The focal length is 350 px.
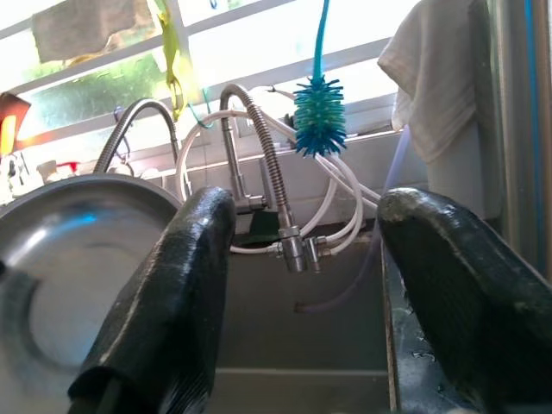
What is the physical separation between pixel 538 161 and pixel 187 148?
1.457 feet

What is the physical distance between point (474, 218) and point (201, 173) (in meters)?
0.53

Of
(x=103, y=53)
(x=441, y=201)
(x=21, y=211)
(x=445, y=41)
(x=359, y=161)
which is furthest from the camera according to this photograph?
(x=103, y=53)

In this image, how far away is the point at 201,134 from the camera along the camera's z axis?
1.850 feet

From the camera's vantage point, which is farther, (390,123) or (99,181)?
(390,123)

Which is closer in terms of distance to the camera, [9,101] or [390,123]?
[390,123]

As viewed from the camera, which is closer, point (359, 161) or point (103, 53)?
point (359, 161)

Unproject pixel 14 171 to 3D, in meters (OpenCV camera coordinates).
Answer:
(-0.529, -0.065, 0.695)

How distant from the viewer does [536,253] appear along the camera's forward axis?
0.775ft

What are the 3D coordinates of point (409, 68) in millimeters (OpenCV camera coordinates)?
(136, -136, 345)

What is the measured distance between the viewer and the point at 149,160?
67.6cm

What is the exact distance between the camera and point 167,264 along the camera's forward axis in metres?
0.06

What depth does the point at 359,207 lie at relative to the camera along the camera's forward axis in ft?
1.24

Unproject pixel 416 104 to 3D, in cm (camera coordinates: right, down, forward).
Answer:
(13.7, -9.5, 33.1)

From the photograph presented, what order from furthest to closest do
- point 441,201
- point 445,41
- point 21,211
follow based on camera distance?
point 445,41 > point 21,211 > point 441,201

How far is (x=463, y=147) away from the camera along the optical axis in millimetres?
326

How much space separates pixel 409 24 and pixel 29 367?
0.44m

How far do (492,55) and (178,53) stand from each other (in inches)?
17.73

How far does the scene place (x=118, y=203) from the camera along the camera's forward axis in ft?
0.94

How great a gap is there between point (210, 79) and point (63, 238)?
37.2 cm

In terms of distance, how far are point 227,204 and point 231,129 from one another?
1.430ft

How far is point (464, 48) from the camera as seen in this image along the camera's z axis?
1.004ft

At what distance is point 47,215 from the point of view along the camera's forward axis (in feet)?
0.91
